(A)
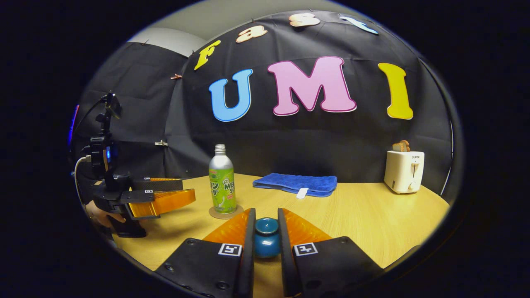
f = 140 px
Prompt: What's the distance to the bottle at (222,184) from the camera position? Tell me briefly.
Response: Maybe 310 mm.

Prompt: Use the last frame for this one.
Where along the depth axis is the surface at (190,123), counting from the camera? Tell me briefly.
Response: Close to 1055 mm.

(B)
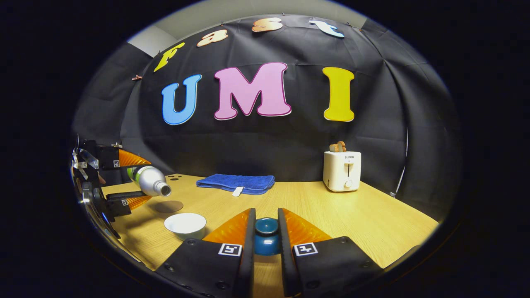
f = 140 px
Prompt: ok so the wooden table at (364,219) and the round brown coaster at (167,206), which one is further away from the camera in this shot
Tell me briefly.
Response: The round brown coaster, I'd say.

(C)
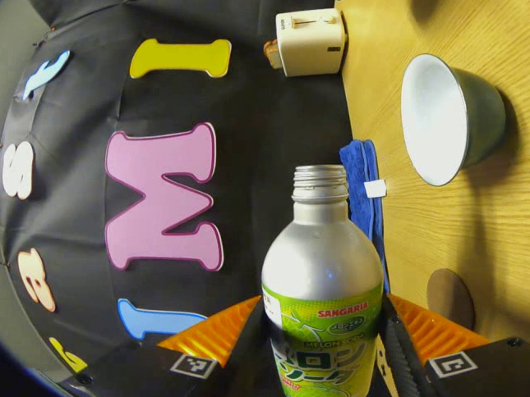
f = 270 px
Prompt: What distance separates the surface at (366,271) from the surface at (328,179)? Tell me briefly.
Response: About 50 mm.

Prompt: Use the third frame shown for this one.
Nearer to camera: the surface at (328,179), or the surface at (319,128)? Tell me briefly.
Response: The surface at (328,179).

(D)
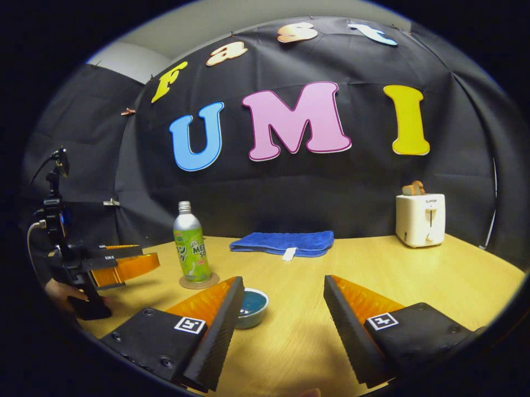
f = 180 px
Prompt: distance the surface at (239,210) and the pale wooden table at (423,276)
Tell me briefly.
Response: About 747 mm apart.

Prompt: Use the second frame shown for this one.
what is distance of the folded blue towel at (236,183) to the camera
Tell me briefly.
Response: Roughly 622 mm from the viewpoint.

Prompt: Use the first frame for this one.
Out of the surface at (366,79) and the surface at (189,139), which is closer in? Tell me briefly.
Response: That would be the surface at (366,79).

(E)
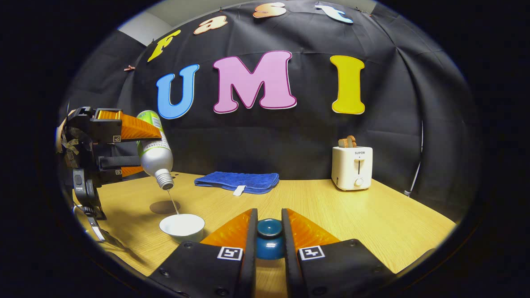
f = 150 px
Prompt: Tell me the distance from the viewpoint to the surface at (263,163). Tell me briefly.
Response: About 691 mm.

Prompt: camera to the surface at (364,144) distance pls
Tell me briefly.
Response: Roughly 519 mm.

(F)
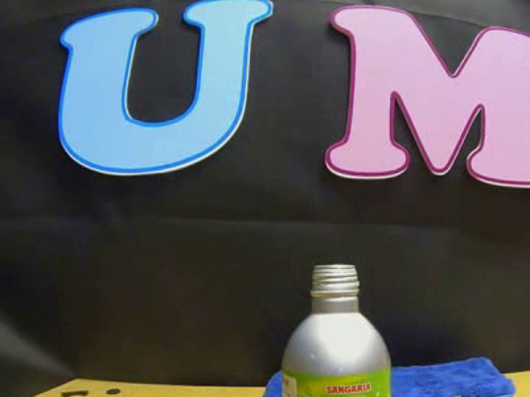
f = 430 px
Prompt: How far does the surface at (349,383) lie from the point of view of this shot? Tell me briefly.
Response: 184 mm or so.

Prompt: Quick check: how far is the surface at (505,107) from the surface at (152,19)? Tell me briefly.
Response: Close to 549 mm.

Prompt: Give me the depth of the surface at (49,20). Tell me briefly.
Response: That's 595 mm.

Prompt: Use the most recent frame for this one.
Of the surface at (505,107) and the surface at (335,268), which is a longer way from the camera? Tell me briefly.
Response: The farther one is the surface at (505,107).

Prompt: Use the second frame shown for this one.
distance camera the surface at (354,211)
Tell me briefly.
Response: Maybe 268 mm.

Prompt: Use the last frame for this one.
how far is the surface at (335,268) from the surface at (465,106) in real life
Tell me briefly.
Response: I'd say 468 mm.

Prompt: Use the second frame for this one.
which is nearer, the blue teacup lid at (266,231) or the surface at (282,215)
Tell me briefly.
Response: Pretty sure it's the blue teacup lid at (266,231).

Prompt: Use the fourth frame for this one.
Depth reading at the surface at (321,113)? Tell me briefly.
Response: Approximately 571 mm.

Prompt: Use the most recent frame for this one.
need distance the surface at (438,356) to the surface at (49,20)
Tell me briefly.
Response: That's roughly 892 mm.

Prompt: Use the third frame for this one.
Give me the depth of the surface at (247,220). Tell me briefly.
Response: 567 mm from the camera.

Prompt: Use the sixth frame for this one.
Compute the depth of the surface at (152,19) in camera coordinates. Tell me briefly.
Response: Roughly 583 mm.

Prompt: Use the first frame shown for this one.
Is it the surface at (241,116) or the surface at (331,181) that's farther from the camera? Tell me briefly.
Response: The more distant is the surface at (241,116).

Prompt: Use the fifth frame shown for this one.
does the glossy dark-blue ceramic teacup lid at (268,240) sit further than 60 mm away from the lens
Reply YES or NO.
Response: YES

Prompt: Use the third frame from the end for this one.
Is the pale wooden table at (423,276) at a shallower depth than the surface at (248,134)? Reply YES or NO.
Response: YES

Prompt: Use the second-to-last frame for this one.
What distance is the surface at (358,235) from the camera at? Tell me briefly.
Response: 182 mm.

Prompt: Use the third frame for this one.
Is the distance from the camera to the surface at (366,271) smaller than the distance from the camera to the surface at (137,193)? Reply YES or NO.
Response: YES

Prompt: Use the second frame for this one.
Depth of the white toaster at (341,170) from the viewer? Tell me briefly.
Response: The camera is 396 mm from the white toaster at (341,170).

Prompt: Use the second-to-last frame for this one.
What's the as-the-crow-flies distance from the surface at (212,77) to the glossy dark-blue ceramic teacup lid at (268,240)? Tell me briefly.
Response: Approximately 812 mm.

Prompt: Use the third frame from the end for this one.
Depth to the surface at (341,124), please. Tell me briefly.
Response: About 549 mm.

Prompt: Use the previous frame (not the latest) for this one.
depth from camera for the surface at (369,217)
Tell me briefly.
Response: Close to 227 mm.

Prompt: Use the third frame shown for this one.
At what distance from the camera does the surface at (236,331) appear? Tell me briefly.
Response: It's 108 mm away.

